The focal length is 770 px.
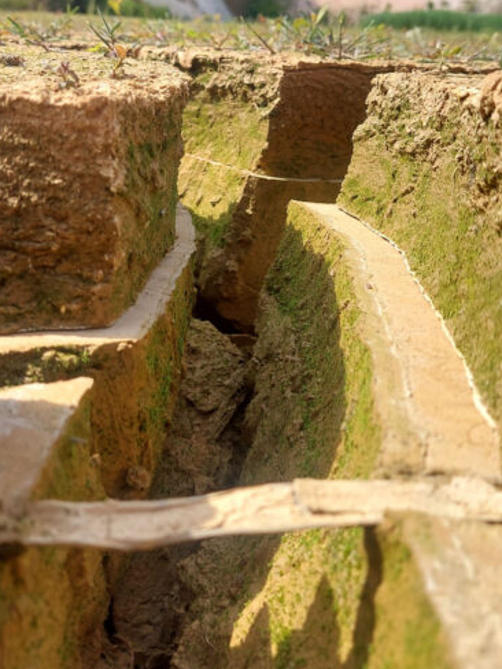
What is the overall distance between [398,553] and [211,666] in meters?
1.07

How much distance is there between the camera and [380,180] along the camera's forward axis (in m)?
3.87

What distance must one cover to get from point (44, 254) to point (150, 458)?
3.14ft

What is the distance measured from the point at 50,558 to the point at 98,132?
1.40m

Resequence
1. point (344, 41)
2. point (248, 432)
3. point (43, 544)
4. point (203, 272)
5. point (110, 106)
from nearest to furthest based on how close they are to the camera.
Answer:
point (43, 544) → point (110, 106) → point (248, 432) → point (203, 272) → point (344, 41)

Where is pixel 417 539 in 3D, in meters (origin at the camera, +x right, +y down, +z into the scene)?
(0.37, 0.45, 1.71)

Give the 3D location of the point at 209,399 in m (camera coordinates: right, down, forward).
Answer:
(-0.22, 0.34, 4.01)

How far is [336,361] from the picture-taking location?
2.87m

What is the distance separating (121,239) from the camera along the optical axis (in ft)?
9.22

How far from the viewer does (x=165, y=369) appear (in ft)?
11.0

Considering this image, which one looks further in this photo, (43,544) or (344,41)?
(344,41)

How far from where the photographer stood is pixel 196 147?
5.68 metres

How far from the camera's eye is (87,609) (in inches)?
96.8

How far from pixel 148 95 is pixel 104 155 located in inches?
23.1

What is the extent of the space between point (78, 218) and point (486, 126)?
4.77 ft

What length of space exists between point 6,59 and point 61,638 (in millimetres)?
2702

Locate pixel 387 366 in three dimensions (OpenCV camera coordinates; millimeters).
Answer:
(428, 100, 2414)

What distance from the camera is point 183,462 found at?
366 cm

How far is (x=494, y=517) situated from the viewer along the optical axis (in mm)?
1817

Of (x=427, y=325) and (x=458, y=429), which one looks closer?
(x=458, y=429)

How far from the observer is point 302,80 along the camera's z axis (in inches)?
198

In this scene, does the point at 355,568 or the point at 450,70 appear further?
the point at 450,70

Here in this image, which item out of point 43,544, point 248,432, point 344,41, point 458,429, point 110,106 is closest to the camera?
point 43,544
